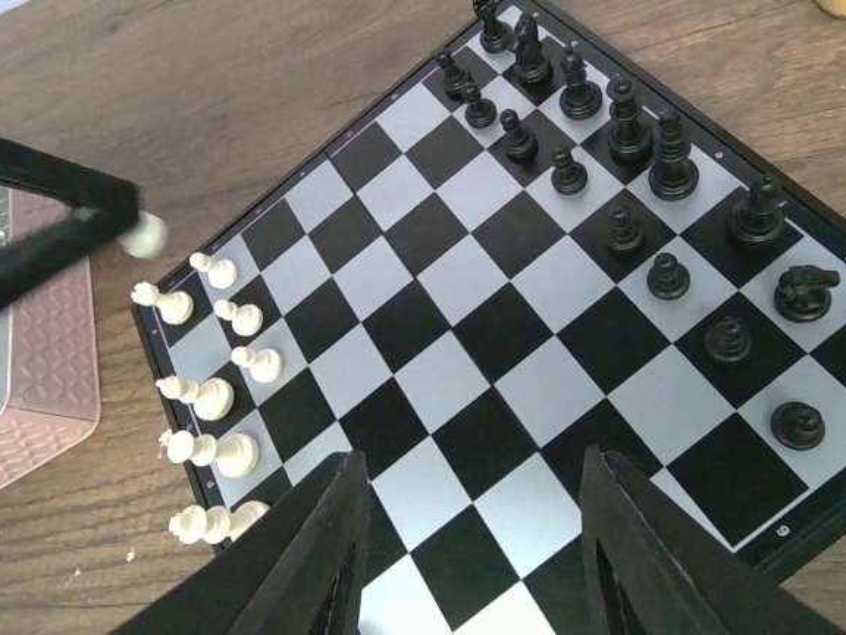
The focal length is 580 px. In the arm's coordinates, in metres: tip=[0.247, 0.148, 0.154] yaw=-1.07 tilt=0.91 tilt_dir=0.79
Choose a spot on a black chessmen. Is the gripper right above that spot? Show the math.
Black chessmen: pixel (627, 150)
Going straight down, the gripper lands at: (595, 517)
Error right in the image ≈ 0.028 m
Error up in the image ≈ 0.143 m
Image right, in the arm's axes = (cos(yaw), sin(yaw)) = (cos(-1.07), sin(-1.07)) = (0.480, -0.877)
Image up, in the arm's axes = (-sin(yaw), cos(yaw)) = (0.877, 0.480)
Move = error right × image right + error up × image up = 0.028 × (0.480, -0.877) + 0.143 × (0.877, 0.480) = (0.139, 0.044) m
Goal = tip + move = (0.247, 0.148) + (0.139, 0.044) = (0.386, 0.192) m
Length of the move = √(0.139² + 0.044²) = 0.146 m
Lined up (within 0.02 m)? 0.146 ≥ 0.02, so no
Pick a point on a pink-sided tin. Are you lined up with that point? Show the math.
Pink-sided tin: pixel (40, 357)
Going straight down, the gripper lands at: (595, 517)
Error right in the image ≈ -0.283 m
Error up in the image ≈ 0.079 m
Image right, in the arm's axes = (cos(yaw), sin(yaw)) = (cos(-1.07), sin(-1.07)) = (0.480, -0.877)
Image up, in the arm's axes = (-sin(yaw), cos(yaw)) = (0.877, 0.480)
Move = error right × image right + error up × image up = -0.283 × (0.480, -0.877) + 0.079 × (0.877, 0.480) = (-0.067, 0.286) m
Goal = tip + move = (0.247, 0.148) + (-0.067, 0.286) = (0.180, 0.434) m
Length of the move = √((-0.067)² + 0.286²) = 0.294 m
Lined up (within 0.02 m)? 0.294 ≥ 0.02, so no
